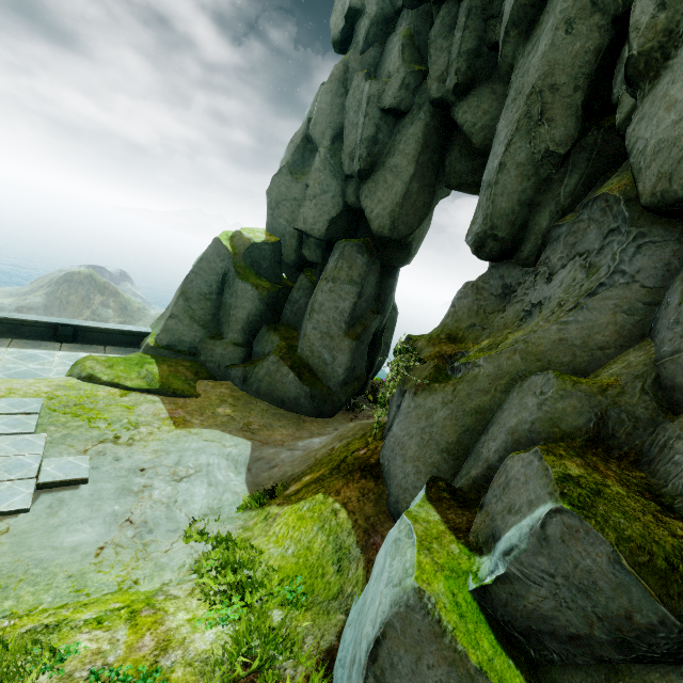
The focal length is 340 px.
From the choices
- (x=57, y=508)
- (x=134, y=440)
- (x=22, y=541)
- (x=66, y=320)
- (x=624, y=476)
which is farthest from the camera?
(x=66, y=320)

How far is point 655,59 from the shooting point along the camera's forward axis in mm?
4668

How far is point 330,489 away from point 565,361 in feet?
13.8

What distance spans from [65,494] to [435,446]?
23.1 ft

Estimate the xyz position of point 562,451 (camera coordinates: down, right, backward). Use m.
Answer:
(1.03, 2.07, -3.19)

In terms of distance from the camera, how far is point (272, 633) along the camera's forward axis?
13.7 ft

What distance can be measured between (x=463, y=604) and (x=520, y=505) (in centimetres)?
91

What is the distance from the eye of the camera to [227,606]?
184 inches

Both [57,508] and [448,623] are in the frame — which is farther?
[57,508]

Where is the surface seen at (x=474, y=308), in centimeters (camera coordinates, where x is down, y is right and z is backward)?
(-74, 303, -779)

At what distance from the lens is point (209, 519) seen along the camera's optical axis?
7.02 meters

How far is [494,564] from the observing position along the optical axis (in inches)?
109

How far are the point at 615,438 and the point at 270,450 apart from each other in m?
7.74

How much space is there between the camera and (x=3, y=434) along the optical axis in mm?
7406

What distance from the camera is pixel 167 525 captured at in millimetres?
6645

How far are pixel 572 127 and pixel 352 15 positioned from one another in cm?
1114

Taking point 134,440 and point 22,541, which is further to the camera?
point 134,440

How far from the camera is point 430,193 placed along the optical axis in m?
11.7

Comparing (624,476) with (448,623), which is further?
(624,476)

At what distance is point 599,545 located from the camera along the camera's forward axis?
219 cm

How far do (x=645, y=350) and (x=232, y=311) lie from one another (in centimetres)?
1323

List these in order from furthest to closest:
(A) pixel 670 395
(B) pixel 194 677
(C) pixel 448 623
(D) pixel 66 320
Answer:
(D) pixel 66 320 → (B) pixel 194 677 → (A) pixel 670 395 → (C) pixel 448 623

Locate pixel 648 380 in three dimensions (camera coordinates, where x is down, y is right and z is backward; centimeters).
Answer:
(39, 306, -341)
